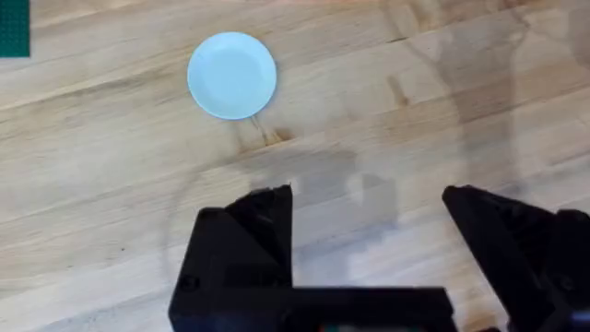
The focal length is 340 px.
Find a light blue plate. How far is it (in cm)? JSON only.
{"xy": [231, 76], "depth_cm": 44.0}
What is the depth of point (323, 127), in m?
0.448
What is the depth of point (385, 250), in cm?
44.7
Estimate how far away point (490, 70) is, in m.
0.464
